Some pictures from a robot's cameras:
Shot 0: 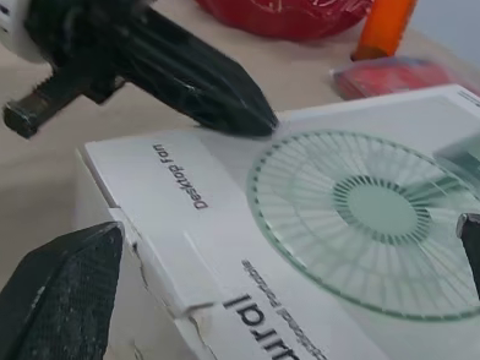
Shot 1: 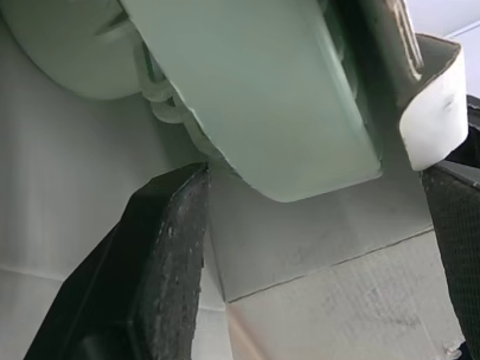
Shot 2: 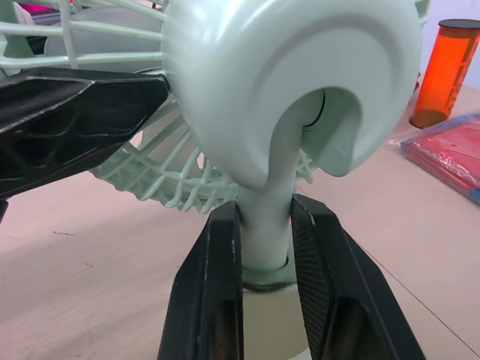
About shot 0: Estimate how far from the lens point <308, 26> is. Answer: Roughly 20.6in from the viewpoint.
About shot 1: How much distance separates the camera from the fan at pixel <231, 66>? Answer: 2.7in or so.
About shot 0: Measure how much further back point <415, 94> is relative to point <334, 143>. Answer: 2.3in farther.
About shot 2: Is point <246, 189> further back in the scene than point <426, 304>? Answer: No.
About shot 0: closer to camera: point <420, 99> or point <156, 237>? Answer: Point <156, 237>, it seems.
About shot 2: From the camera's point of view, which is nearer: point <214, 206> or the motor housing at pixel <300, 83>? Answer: The motor housing at pixel <300, 83>.
